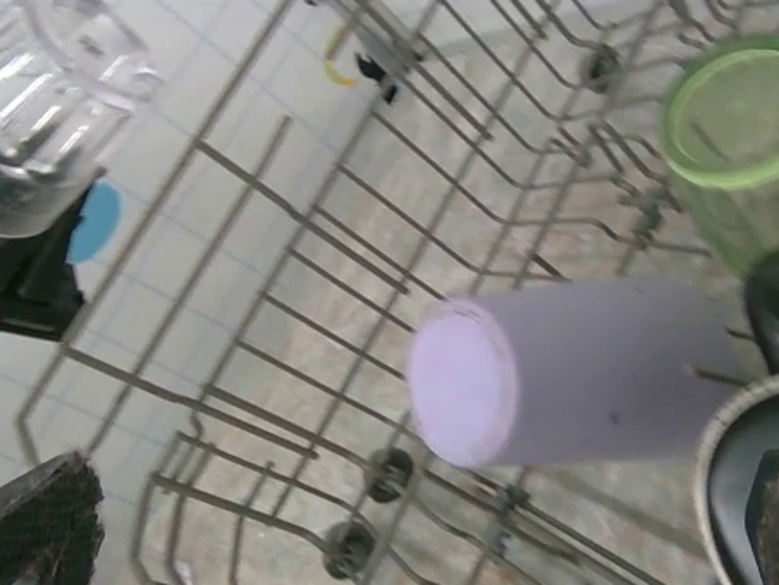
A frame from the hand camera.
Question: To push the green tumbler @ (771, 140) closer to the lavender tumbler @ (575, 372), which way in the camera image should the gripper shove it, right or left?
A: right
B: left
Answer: B

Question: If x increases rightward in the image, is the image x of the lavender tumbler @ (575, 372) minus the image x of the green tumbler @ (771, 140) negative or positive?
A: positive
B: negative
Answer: B

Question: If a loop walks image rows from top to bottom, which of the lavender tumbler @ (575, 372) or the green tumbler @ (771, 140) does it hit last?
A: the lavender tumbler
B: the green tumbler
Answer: A

